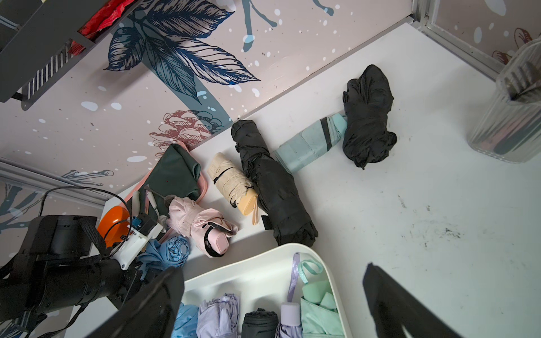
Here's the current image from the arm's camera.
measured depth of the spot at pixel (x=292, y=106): 51 centimeters
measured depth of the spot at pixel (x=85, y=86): 48 centimeters
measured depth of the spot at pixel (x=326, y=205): 35 centimeters
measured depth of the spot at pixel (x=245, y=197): 40 centimeters
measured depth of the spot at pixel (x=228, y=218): 44 centimeters
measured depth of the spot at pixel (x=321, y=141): 38 centimeters
